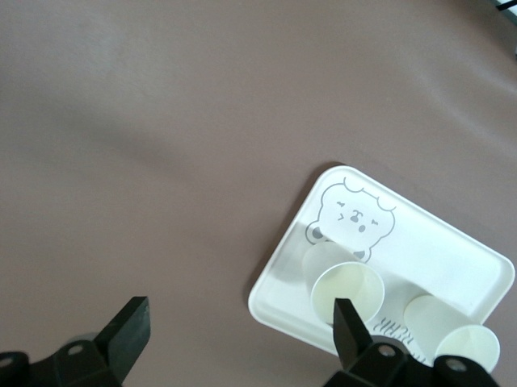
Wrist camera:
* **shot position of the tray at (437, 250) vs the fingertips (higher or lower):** higher
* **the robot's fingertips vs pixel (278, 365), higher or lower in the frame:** higher
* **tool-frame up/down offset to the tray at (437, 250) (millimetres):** down 28
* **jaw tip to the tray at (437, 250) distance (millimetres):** 338
